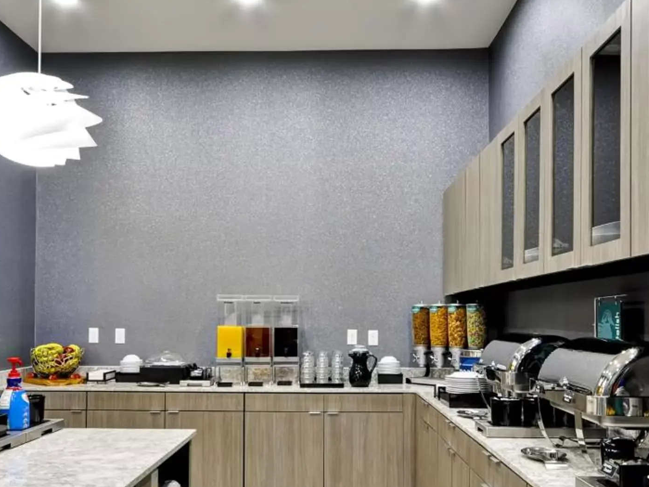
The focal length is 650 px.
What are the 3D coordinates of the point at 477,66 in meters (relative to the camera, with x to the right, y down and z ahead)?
(1.16, -1.32, 5.13)

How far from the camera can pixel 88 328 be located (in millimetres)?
4952

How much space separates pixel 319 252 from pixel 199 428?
161 centimetres

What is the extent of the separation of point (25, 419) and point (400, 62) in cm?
386

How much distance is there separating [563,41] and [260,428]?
292cm

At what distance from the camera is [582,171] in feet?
7.47

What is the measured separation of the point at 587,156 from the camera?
224 cm

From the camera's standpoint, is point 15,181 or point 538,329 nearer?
point 538,329

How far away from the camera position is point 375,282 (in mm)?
4957

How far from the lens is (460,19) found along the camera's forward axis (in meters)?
4.64

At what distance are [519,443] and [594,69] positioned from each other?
1.35 meters

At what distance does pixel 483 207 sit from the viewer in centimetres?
367

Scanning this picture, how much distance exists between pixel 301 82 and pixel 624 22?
3404 mm

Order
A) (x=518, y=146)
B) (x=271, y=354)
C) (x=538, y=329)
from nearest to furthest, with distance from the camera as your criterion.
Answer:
(x=518, y=146), (x=538, y=329), (x=271, y=354)

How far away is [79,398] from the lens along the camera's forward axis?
430 centimetres

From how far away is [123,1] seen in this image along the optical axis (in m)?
4.39

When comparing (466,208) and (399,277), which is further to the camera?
(399,277)

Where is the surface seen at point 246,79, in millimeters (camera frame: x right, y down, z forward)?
(-607, -1246, 5192)

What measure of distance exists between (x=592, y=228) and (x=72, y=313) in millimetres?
4015

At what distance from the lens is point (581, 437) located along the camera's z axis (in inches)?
85.3

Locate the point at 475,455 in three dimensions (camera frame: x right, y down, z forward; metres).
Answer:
(0.62, 0.88, 2.58)

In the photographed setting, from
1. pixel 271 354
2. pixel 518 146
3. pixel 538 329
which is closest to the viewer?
pixel 518 146

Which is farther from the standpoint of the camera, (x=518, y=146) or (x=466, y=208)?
(x=466, y=208)
